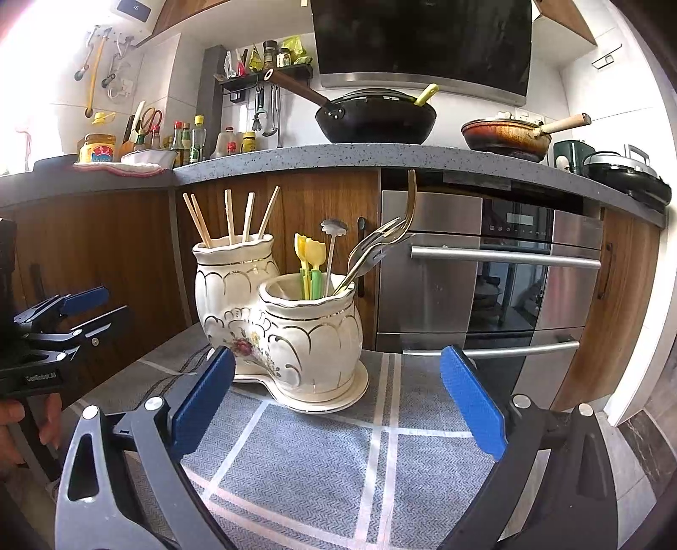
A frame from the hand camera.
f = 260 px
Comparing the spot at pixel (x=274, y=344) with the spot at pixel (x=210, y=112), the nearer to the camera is the spot at pixel (x=274, y=344).
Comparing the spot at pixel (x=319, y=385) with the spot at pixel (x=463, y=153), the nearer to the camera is the spot at pixel (x=319, y=385).
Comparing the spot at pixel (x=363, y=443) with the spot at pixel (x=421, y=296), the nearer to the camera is the spot at pixel (x=363, y=443).
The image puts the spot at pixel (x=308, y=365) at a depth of 7.5in.
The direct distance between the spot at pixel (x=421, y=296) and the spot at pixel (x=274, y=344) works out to 14.9in.
